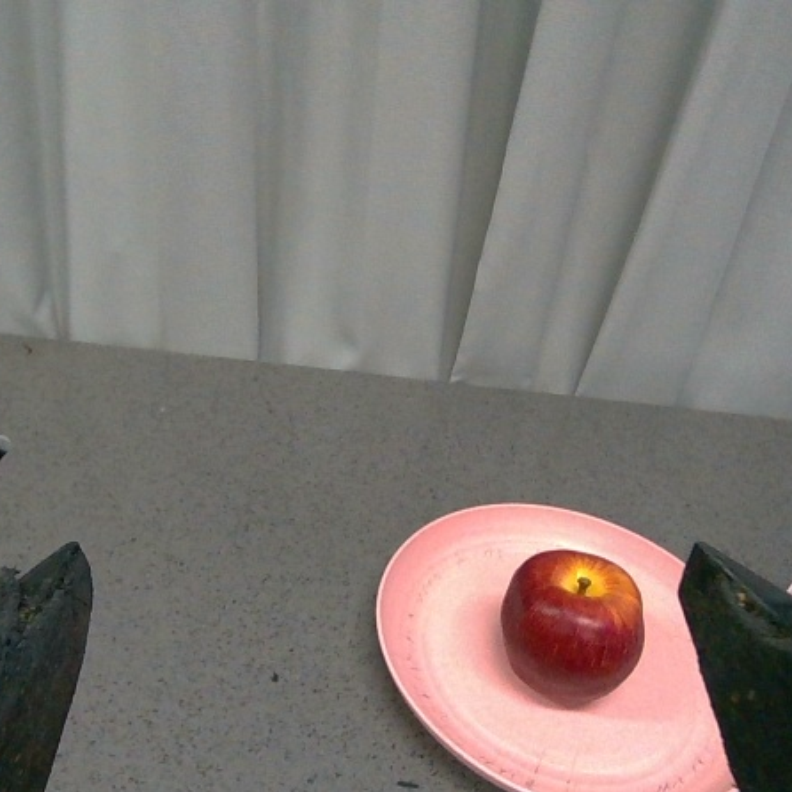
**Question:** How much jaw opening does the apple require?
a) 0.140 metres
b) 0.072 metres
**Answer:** b

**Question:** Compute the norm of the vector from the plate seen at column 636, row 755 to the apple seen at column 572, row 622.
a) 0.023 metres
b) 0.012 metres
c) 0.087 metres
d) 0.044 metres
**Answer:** c

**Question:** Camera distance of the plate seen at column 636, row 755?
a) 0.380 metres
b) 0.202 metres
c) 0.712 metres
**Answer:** a

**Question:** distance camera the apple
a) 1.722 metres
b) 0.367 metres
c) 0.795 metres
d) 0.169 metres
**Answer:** b

